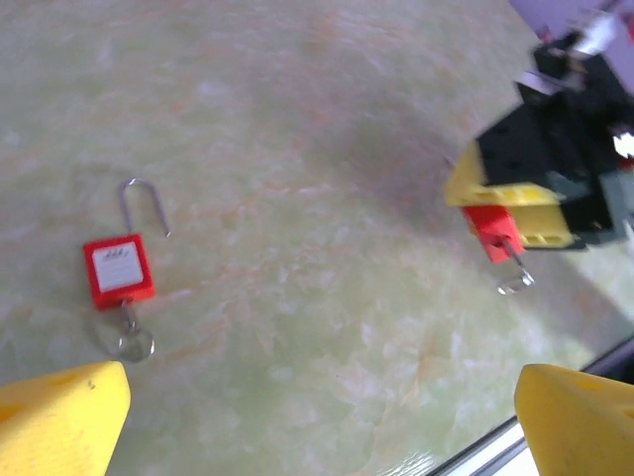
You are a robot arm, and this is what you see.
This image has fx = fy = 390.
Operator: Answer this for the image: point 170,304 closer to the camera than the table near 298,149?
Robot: yes
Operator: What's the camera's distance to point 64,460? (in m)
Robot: 0.073 metres
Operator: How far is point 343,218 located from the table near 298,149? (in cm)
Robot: 8.7 centimetres
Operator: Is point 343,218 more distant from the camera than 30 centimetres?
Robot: yes
